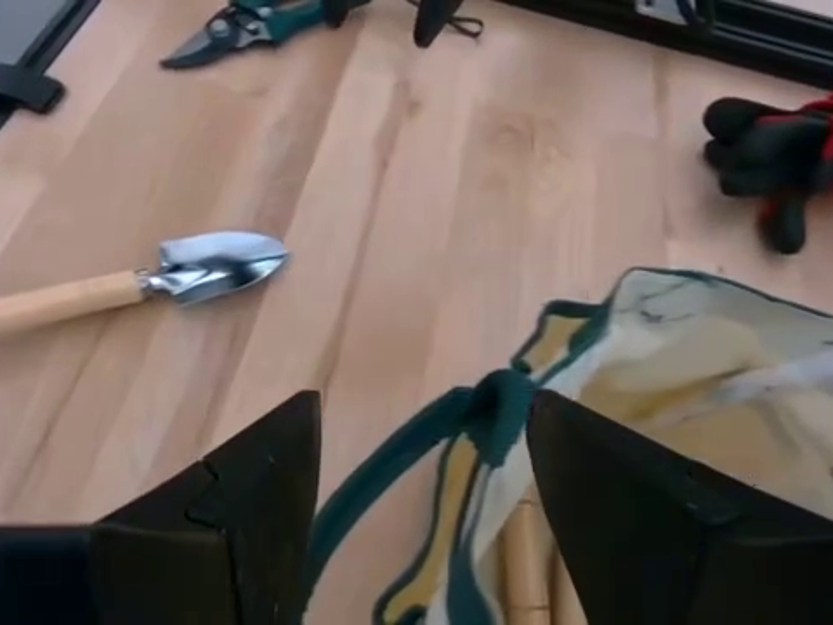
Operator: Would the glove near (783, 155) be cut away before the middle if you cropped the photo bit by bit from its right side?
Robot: Yes
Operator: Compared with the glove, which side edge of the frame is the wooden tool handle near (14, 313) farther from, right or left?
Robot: Right
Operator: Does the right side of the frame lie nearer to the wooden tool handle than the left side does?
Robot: No
